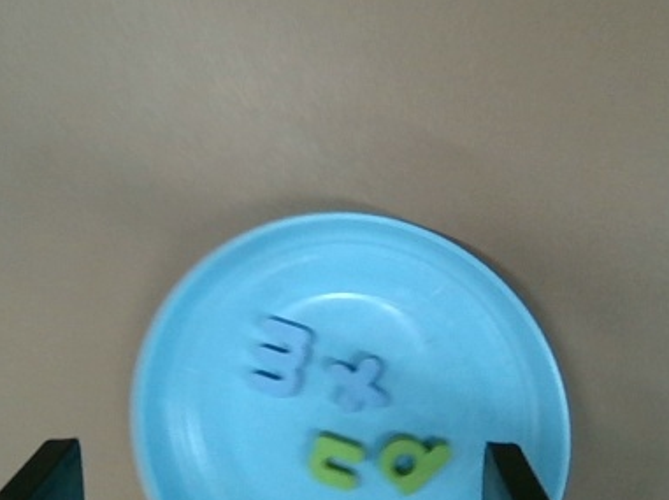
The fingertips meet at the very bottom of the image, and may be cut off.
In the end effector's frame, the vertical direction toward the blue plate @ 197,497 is down.
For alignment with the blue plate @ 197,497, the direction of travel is left.
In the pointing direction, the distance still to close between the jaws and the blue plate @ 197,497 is 162 millimetres.
